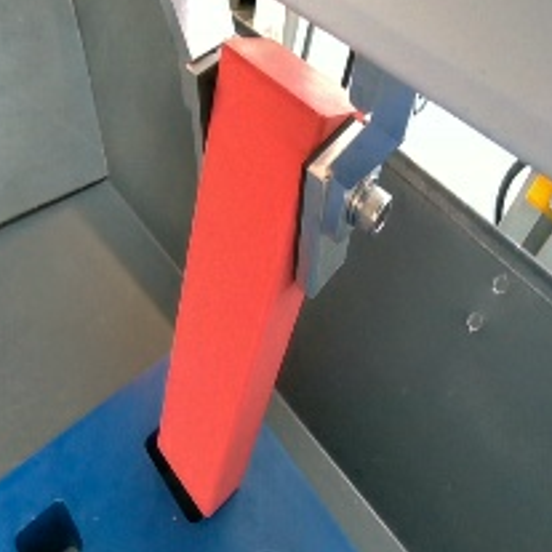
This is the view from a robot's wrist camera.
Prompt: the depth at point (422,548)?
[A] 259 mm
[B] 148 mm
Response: [A]

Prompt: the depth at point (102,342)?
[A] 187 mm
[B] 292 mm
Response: [B]

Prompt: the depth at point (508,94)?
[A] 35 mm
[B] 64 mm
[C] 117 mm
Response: [B]

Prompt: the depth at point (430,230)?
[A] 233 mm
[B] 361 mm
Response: [A]

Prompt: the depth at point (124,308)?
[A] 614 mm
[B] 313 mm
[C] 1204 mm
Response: [B]

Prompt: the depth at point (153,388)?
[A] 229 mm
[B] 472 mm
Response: [A]

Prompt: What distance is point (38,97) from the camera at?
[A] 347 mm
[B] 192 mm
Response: [A]

